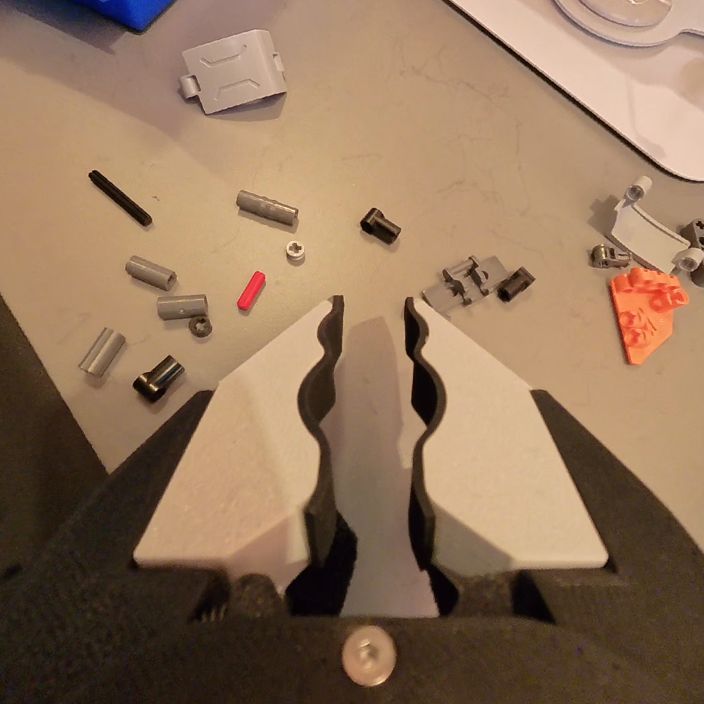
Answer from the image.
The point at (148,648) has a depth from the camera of 52 mm.
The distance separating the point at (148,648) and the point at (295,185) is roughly 177 mm.
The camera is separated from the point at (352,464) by 159 mm.
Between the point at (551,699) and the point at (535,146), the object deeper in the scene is the point at (535,146).
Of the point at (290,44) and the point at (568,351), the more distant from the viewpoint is the point at (290,44).
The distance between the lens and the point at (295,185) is 195 mm.
